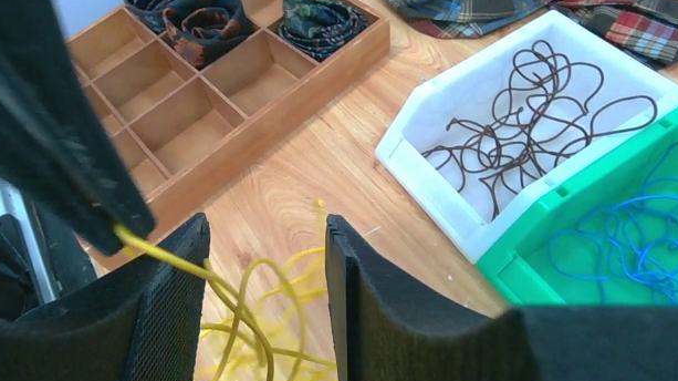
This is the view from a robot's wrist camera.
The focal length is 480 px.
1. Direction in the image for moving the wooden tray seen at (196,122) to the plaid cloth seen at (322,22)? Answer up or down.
up
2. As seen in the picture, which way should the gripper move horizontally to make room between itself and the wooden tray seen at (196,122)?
right
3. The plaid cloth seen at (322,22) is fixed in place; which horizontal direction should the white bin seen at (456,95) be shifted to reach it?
left
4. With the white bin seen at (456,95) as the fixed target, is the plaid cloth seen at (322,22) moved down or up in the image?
down
